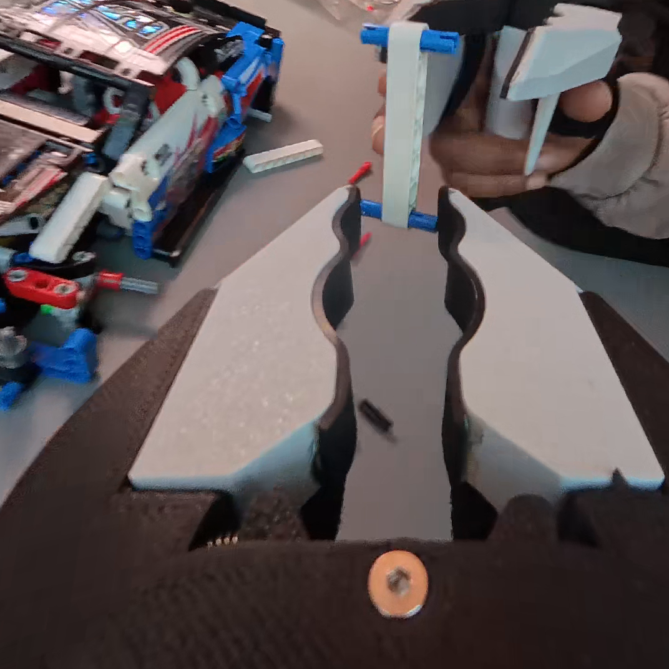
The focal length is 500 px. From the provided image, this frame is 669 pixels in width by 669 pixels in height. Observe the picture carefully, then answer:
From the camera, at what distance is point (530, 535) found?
6.0cm

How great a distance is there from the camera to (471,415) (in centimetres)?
7.3

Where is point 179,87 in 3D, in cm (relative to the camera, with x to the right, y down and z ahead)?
(-7.5, -12.6, 24.4)

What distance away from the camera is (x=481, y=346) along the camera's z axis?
0.082m

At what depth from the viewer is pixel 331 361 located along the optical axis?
83 mm

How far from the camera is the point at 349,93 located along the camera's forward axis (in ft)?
1.234

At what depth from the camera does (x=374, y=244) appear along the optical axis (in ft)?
0.931

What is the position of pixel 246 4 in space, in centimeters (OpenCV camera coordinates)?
(-7.9, -30.5, 42.4)

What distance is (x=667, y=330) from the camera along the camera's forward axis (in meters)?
0.295

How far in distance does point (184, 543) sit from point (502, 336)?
53 mm

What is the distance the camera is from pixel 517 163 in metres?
0.228

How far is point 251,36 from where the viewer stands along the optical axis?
0.298 meters

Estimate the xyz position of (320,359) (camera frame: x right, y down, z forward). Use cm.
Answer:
(-0.1, 0.3, 8.4)
